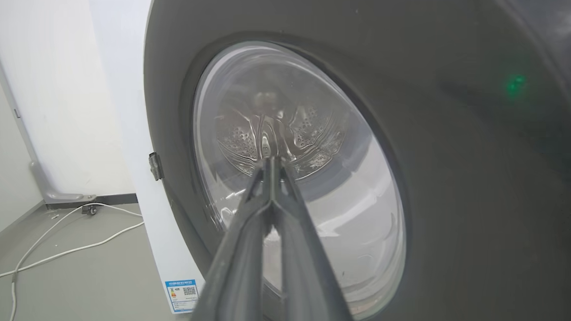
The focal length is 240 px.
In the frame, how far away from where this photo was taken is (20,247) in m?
0.845

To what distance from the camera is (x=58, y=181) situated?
3.329ft

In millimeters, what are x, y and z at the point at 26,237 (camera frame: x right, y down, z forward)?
(-1035, 313, 895)

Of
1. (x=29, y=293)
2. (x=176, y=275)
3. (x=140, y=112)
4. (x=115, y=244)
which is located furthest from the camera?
(x=115, y=244)

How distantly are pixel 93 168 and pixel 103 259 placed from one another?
0.426m

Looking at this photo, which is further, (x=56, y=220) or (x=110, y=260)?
(x=56, y=220)

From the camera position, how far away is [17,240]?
87.4 cm

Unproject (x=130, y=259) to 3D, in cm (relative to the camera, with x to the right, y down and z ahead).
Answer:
(-52.9, 34.0, 81.0)

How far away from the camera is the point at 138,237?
2.987ft

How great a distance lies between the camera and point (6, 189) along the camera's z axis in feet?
2.723

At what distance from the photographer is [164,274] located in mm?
544

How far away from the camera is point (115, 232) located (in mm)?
941

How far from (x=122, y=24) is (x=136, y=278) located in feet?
2.413

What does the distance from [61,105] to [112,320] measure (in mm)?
812

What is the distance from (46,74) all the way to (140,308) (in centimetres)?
90.4

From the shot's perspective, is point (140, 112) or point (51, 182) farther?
point (51, 182)

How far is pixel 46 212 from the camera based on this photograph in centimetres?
103.7

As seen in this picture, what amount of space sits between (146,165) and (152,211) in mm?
103

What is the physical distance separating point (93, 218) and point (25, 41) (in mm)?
734

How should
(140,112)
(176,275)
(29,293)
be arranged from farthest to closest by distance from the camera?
(29,293)
(176,275)
(140,112)

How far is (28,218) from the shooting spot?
95.1 centimetres

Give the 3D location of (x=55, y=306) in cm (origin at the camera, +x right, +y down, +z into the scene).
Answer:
(-65.7, 42.2, 64.9)

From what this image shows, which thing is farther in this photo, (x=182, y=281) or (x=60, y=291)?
(x=60, y=291)
